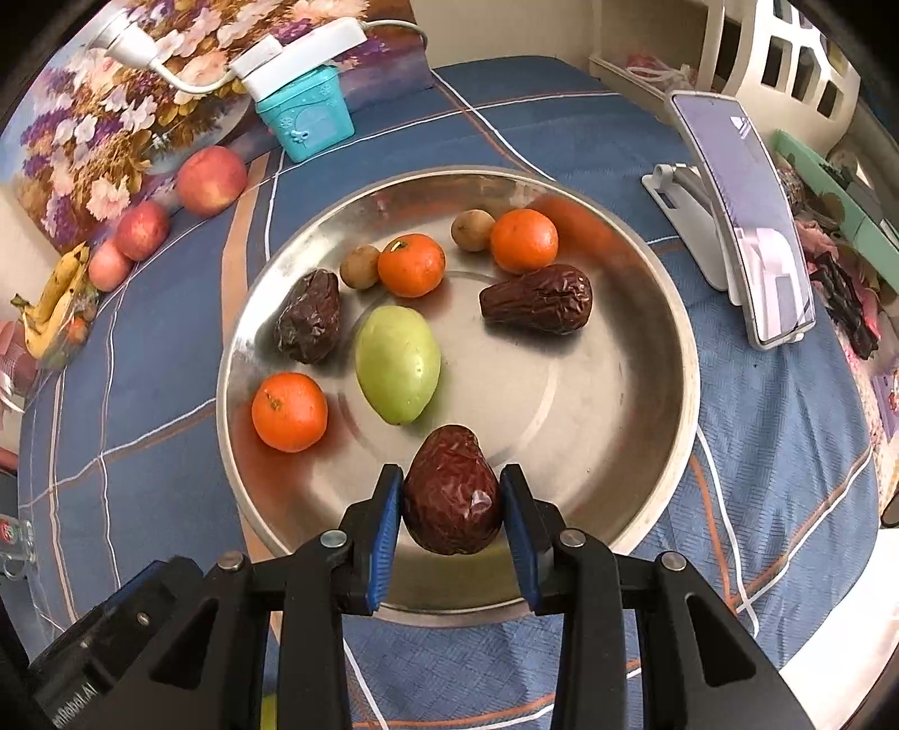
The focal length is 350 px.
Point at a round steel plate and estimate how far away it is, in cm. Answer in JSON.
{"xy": [646, 404], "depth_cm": 13.8}
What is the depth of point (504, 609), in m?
0.102
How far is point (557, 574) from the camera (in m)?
0.069
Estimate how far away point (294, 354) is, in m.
0.165
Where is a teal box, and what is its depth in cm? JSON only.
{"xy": [307, 122], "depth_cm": 23.0}
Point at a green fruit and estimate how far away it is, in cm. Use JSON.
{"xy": [398, 364], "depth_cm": 13.8}
